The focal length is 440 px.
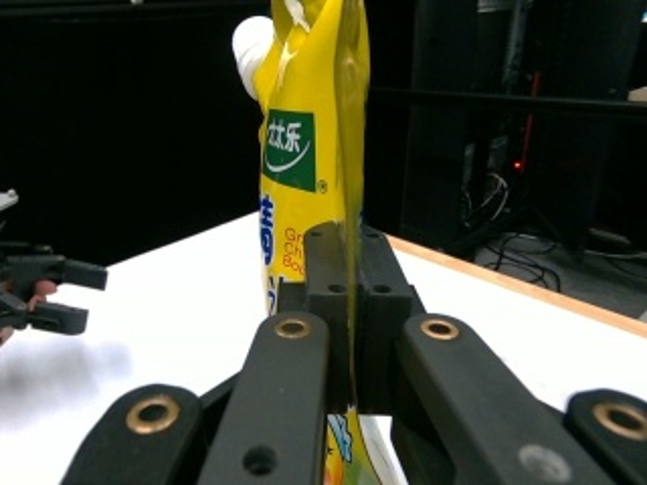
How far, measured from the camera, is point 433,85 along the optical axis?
4.686 feet

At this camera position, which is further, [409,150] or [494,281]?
[409,150]

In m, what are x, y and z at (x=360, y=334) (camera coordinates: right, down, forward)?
(0.007, 0.017, 0.084)

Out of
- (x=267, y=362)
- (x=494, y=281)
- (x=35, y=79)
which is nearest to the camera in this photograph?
(x=267, y=362)

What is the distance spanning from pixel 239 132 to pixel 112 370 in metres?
1.01

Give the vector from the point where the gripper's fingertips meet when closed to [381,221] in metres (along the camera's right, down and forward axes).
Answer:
(0.210, -0.086, 1.543)

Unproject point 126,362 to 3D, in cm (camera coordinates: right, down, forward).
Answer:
(-20.2, 12.4, 44.1)

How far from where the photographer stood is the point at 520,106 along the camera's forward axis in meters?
1.09

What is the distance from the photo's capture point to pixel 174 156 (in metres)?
1.19

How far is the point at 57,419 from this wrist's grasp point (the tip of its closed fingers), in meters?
0.39

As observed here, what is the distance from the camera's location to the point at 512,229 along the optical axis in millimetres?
1913

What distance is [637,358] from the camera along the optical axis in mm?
399

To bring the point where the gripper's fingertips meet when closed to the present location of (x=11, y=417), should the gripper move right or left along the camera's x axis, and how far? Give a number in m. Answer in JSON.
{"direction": "left", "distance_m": 0.286}

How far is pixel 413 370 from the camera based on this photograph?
0.07m

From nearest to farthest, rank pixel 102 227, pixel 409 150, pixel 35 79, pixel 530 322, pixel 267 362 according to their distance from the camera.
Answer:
pixel 267 362 < pixel 530 322 < pixel 35 79 < pixel 102 227 < pixel 409 150

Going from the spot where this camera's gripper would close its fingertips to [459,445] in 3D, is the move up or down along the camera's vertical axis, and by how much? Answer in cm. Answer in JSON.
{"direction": "down", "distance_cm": 1.8}

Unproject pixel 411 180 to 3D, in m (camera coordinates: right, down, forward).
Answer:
(0.307, -0.217, 1.559)

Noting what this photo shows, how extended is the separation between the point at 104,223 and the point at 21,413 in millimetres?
781

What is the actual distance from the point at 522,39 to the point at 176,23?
4.328 feet

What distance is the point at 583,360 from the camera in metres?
0.40

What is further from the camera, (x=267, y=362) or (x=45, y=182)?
(x=45, y=182)

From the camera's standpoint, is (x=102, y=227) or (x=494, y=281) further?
(x=102, y=227)

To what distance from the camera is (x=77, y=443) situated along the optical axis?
35.1cm

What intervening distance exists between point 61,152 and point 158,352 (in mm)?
755

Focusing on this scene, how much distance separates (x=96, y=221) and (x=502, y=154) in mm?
1572

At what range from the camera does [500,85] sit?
178.7cm
